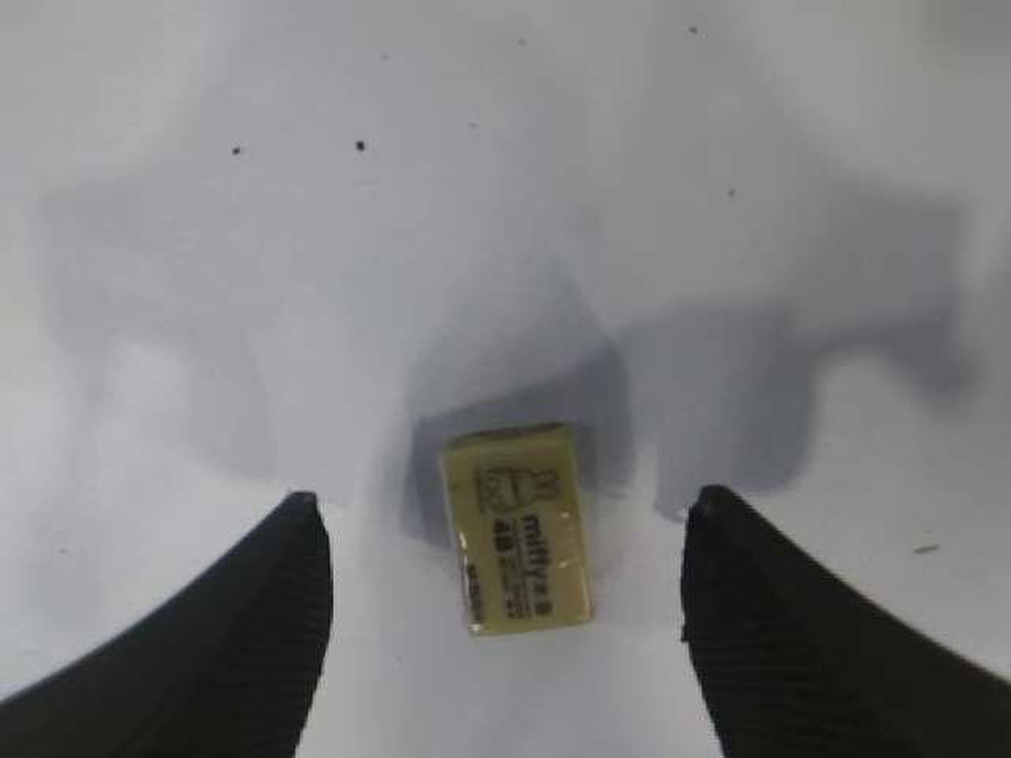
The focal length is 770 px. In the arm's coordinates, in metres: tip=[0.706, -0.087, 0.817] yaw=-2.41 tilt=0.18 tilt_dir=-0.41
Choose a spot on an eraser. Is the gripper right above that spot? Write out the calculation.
Eraser: at (520, 526)
Spot straight below the gripper: (502, 507)
Offset right in the picture ≈ 0.003 m
Offset up in the picture ≈ -0.004 m
Picture right, in the arm's axes = (cos(yaw), sin(yaw)) = (cos(-2.41), sin(-2.41)) = (-0.744, -0.668)
Picture up, in the arm's axes = (-sin(yaw), cos(yaw)) = (0.668, -0.744)
Move = offset right × picture right + offset up × picture up = 0.003 × (-0.744, -0.668) + (-0.004) × (0.668, -0.744) = (-0.005, 0.001) m
Target = tip + move = (0.706, -0.087) + (-0.005, 0.001) = (0.701, -0.086) m
Distance to move = √((-0.005)² + 0.001²) = 0.005 m
Lined up (within 0.02 m)? 0.005 < 0.02, so yes
